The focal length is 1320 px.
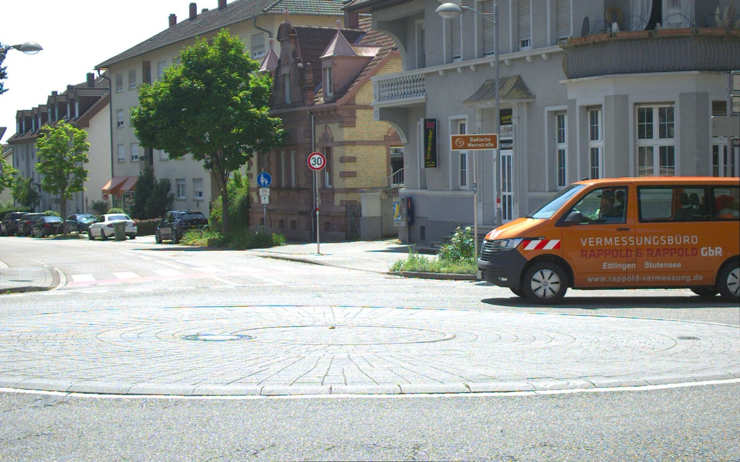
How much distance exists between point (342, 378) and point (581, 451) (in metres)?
2.90

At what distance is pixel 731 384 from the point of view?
10.3 meters

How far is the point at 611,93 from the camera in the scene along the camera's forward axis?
33.0 m

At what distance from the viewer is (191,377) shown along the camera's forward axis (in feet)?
33.8

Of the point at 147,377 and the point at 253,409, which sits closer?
the point at 253,409

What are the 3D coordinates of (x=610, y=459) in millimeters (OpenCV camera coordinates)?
(1355, 1295, 7370)

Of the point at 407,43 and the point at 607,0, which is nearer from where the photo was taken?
the point at 607,0

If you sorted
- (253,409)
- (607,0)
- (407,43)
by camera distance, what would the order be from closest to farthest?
(253,409) → (607,0) → (407,43)

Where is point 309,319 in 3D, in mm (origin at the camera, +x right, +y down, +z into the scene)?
(-719, 1153, 16426)

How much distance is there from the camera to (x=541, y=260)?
19932mm

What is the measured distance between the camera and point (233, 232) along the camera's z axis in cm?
5554

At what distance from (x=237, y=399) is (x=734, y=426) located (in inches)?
132

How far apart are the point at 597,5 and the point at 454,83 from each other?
8.17 m

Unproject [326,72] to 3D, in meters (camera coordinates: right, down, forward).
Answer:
(-1.77, -6.60, 57.11)

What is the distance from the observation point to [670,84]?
32.1 m

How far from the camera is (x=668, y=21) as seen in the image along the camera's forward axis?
37791 millimetres

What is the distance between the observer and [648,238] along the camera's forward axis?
19967 mm

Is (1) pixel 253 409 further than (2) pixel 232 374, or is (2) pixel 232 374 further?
(2) pixel 232 374

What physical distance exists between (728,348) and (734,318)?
14.5 ft

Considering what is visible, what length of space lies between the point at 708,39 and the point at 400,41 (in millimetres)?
24525

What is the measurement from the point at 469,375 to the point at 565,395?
3.63 feet

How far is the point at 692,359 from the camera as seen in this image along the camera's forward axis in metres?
12.1

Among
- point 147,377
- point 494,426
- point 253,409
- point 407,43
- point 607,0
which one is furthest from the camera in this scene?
point 407,43
